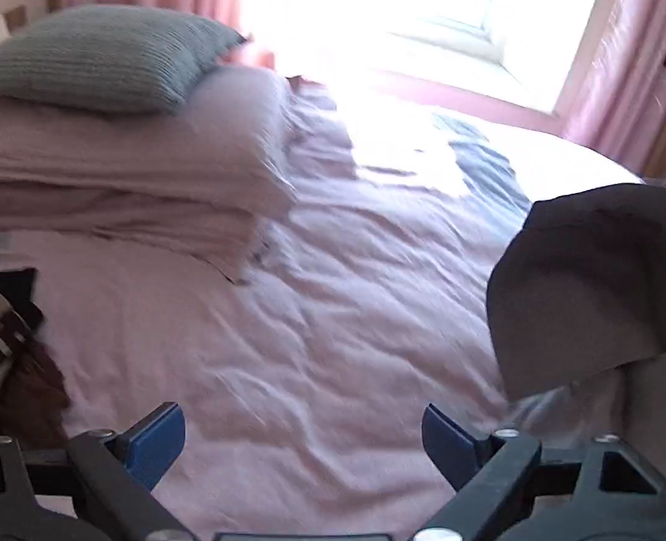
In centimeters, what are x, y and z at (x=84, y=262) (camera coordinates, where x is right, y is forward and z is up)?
(-35.1, 58.1, 1.6)

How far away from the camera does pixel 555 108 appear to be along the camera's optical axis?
1.918 meters

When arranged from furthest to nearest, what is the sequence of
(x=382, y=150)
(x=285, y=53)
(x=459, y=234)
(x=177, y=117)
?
(x=285, y=53)
(x=382, y=150)
(x=459, y=234)
(x=177, y=117)

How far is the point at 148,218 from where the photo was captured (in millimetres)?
624

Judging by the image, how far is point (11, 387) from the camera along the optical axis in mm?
399

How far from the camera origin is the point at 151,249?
2.059 feet

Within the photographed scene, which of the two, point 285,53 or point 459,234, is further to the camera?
point 285,53

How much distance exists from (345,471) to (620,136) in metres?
2.029

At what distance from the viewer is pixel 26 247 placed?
569 millimetres

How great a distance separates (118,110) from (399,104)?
0.809 metres

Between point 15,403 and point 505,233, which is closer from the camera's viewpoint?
point 15,403

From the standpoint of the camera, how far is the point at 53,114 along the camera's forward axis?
1.945 ft

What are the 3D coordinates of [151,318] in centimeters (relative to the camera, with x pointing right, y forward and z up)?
(-22.8, 54.2, -5.9)

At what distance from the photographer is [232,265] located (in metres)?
0.626

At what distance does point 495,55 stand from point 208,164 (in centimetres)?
239.9

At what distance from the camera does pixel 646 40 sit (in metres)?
1.440

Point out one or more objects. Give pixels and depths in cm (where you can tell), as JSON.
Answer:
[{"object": "grey garment", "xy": [625, 290]}, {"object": "pink bed sheet", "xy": [317, 308], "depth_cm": 62.6}, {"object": "grey pillow", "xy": [102, 55], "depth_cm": 53.6}]

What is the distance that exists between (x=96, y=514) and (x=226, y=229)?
0.585 metres
